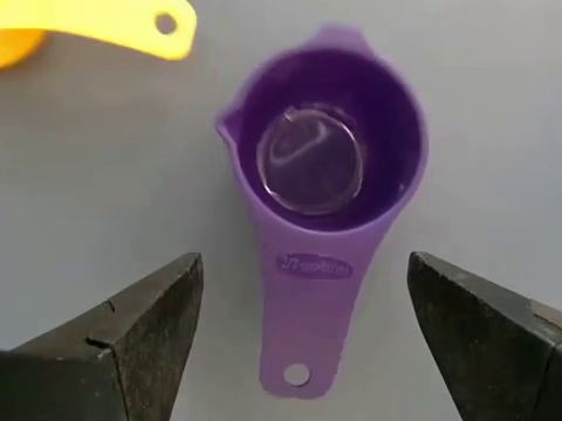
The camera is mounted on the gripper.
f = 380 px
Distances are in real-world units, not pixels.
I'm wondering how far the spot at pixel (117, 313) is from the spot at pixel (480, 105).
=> My estimate is 19.3 centimetres.
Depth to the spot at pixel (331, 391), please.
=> Maybe 17.2 centimetres.
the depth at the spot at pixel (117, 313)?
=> Somewhere near 7.1 centimetres.
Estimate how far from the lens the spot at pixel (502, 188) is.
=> About 18.8 centimetres.
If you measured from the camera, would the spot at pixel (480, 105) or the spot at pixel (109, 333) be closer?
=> Looks like the spot at pixel (109, 333).
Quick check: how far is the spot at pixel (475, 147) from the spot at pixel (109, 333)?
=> ~18.6 centimetres
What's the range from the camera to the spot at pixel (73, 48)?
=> Somewhere near 18.2 centimetres.
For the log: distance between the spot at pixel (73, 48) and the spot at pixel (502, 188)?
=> Best guess: 21.9 centimetres.
